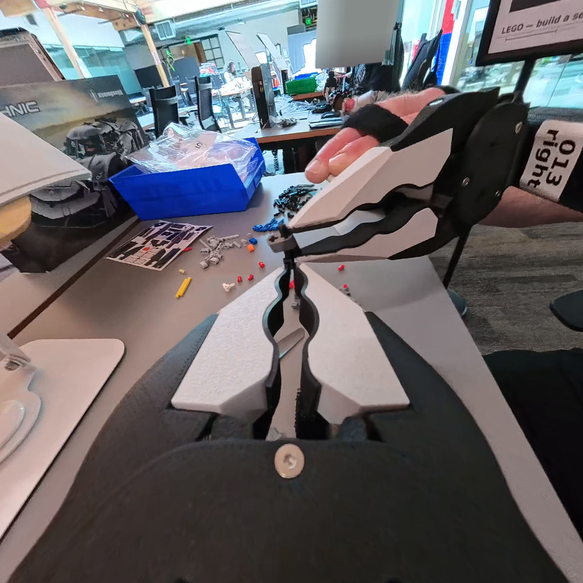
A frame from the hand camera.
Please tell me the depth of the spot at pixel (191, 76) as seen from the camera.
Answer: 491.8 cm.
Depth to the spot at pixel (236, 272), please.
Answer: 38.3 cm.
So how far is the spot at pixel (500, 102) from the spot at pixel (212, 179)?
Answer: 46.6 cm.
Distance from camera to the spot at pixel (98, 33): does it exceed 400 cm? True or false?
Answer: True.
